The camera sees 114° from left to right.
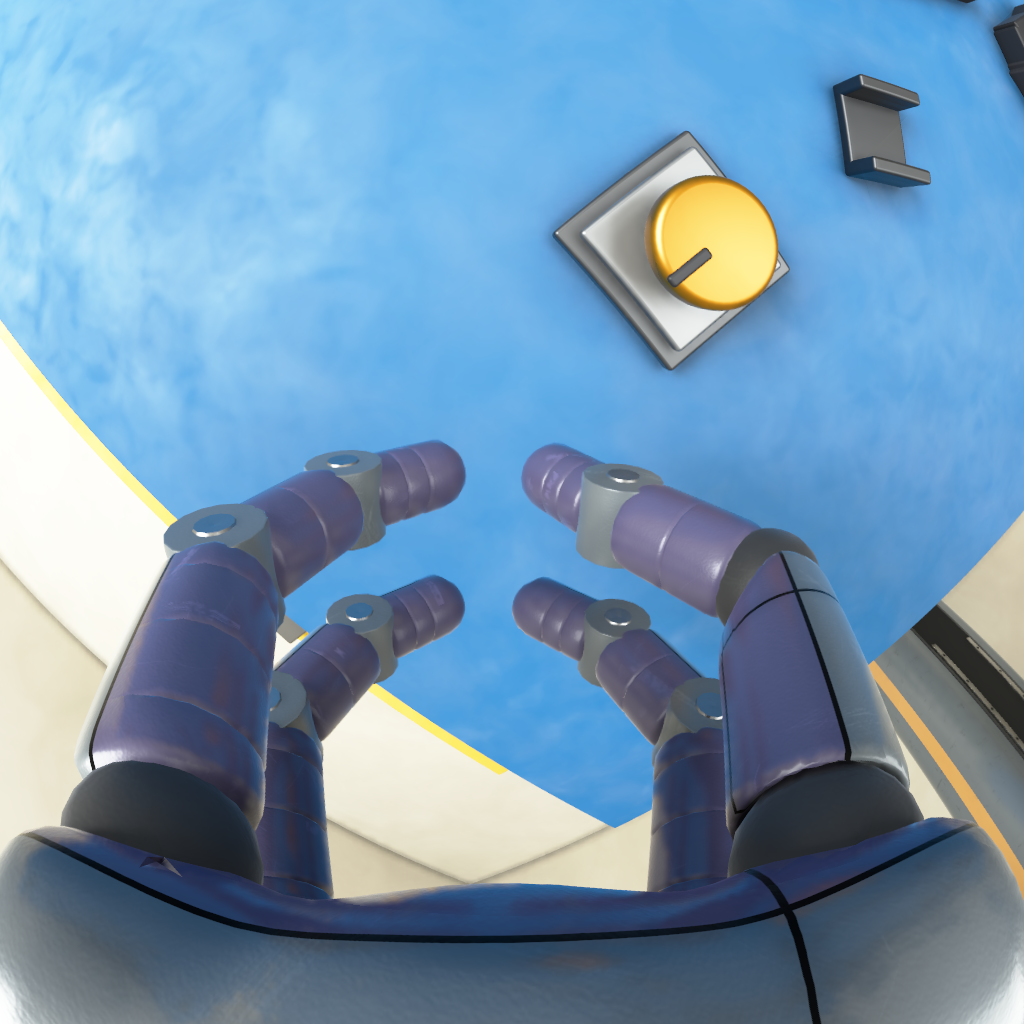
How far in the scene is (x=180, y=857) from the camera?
0.102 ft

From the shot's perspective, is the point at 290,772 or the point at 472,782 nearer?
the point at 290,772

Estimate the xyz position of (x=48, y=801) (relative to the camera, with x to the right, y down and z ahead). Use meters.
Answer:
(-1.223, 0.764, 0.803)

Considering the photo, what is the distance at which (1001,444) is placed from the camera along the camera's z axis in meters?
0.244

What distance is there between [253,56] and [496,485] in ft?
0.811

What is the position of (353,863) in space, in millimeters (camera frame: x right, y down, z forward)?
(-567, 1257, 1481)

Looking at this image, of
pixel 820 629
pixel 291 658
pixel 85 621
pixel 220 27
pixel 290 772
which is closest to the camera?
pixel 820 629

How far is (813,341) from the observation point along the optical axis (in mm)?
218

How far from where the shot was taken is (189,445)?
22.9cm

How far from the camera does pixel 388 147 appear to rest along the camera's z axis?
17.7 cm

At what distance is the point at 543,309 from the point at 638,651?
0.496 feet

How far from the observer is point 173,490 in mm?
239

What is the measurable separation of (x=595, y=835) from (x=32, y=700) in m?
1.913

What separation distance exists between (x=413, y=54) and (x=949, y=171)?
0.968 ft

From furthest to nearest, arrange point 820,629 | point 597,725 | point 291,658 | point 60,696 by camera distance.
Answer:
point 60,696
point 597,725
point 291,658
point 820,629

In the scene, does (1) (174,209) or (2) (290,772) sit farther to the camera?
(1) (174,209)

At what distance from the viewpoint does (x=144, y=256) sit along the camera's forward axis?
186mm

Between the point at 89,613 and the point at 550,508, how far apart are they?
1663 mm

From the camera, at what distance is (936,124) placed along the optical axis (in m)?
0.160

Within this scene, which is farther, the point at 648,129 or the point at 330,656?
the point at 648,129

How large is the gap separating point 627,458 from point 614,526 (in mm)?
139

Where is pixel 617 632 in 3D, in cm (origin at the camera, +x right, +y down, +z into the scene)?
(2.9, 3.3, 13.5)

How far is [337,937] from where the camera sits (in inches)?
0.94
